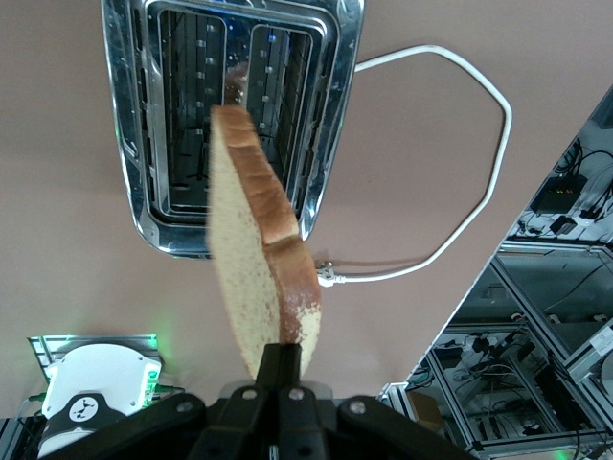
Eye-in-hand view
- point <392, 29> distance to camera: 39.4cm
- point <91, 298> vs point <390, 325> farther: point <390, 325>
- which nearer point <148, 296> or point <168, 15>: point <168, 15>
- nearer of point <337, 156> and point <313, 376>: point <337, 156>
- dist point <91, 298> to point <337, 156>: 43.6cm
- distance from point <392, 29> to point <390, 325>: 54.5cm
